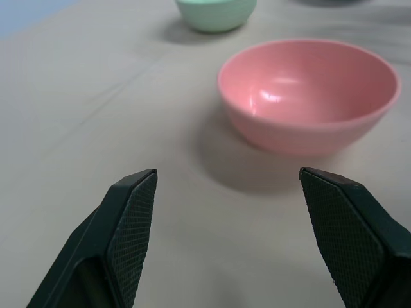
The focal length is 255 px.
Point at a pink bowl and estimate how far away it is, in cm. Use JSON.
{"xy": [307, 92], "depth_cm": 24.5}
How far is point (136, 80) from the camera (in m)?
0.32
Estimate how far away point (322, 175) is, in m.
0.09
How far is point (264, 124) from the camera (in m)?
0.17
